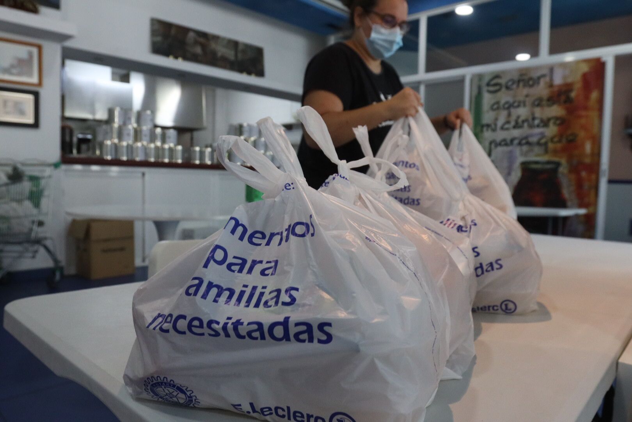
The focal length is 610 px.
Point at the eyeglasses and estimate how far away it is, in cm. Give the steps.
Position in the image: (392, 21)
Edge pixels: (366, 11), (409, 29)
Span in pixels = √((409 - 366)² + (29 - 11)²) = 47 px
Actual span ≈ 13.0 cm
Depth = focal length × actual span / span in pixels = 610 × 13.0 / 47 = 168.7 cm
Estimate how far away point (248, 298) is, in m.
1.116
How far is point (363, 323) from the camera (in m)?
1.090
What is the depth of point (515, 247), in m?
1.318
